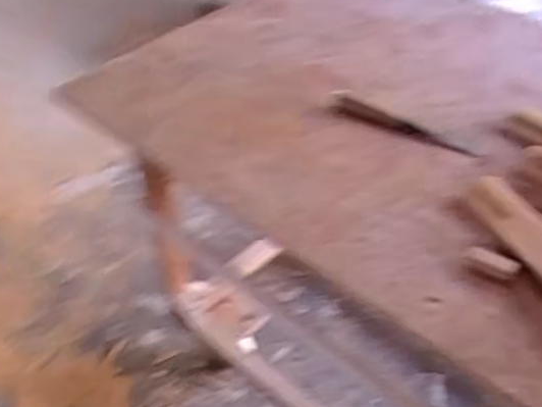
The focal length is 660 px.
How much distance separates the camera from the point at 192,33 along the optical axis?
4.262 feet

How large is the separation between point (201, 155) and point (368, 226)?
12.38 inches

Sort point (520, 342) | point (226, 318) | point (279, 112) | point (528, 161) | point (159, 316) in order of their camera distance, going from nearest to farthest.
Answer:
point (520, 342) < point (528, 161) < point (279, 112) < point (226, 318) < point (159, 316)

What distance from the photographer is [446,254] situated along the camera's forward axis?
0.874 meters

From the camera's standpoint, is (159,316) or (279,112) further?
(159,316)

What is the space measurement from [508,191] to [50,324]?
1308 mm

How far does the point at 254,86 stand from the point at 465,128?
0.396 meters

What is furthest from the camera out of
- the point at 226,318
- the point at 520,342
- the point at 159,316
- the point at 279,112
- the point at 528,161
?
the point at 159,316

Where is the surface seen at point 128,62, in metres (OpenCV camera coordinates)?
(-0.254, -0.252, 1.217)

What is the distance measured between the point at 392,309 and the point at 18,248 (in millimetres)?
1486

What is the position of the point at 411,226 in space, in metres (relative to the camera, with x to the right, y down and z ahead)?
(0.196, 0.033, 0.913)

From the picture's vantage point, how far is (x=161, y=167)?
1.080 m

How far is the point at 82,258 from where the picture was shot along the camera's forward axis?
208.2cm

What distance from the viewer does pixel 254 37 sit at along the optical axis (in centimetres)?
129.5

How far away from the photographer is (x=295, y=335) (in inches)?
65.23

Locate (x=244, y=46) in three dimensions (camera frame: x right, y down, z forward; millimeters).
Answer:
(-50, -299, 1283)

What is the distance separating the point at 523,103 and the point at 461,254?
38.9cm

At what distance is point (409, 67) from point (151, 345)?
97.0 cm

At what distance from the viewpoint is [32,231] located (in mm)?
2003

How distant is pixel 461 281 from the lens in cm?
83.1

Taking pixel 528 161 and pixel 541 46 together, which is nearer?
pixel 528 161

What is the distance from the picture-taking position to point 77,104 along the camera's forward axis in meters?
1.182

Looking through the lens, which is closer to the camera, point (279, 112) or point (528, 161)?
point (528, 161)
